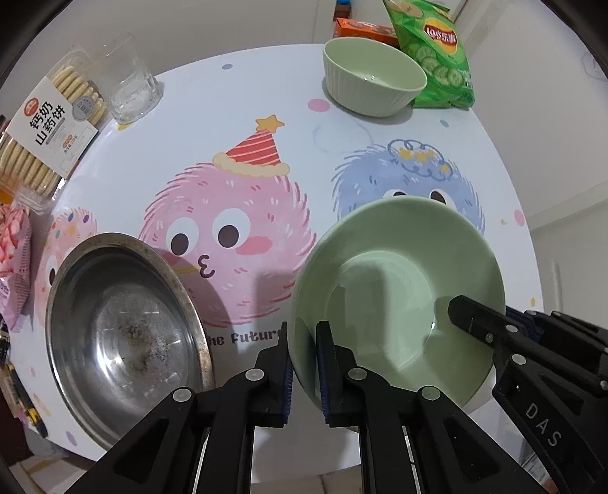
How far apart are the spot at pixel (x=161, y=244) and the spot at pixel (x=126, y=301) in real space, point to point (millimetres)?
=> 63
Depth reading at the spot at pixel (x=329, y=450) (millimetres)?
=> 154
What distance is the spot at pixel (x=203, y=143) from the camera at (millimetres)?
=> 218
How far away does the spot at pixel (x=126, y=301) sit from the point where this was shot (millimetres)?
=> 168
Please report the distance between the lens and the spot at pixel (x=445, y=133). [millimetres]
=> 247
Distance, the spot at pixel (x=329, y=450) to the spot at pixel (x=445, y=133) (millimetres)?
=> 384
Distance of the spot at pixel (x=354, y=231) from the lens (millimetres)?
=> 114
